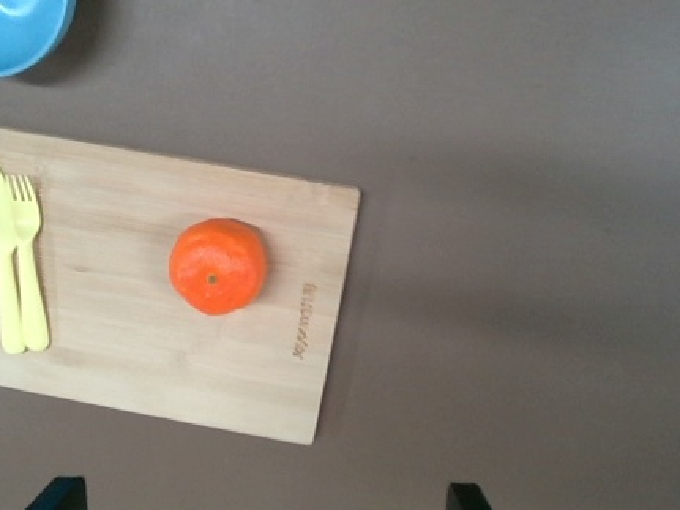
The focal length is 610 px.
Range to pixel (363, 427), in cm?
55.9 cm
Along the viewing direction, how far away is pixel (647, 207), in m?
0.498 m
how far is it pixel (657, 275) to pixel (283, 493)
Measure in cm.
38.7 cm
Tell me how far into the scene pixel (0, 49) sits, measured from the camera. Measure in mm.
452 mm
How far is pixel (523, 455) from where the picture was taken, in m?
0.564 m
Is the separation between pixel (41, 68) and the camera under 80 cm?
Yes
